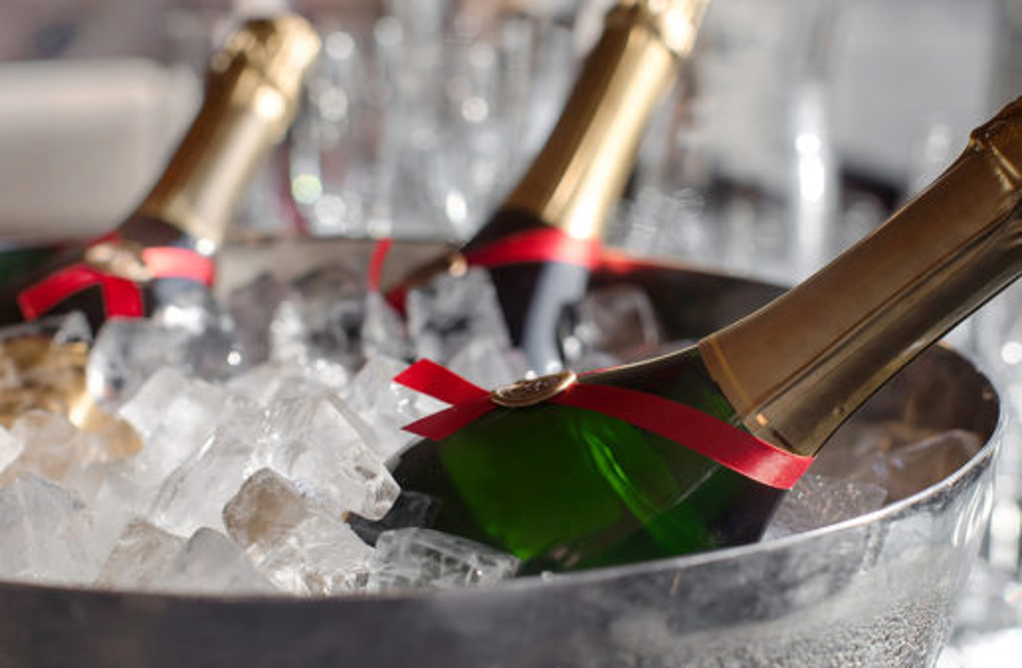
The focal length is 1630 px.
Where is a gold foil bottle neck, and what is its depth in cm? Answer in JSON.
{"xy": [234, 125], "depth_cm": 62.8}
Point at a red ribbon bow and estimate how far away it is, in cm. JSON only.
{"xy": [616, 407], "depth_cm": 45.5}
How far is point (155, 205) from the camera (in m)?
0.617
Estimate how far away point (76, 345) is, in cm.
56.0
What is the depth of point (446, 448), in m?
0.463
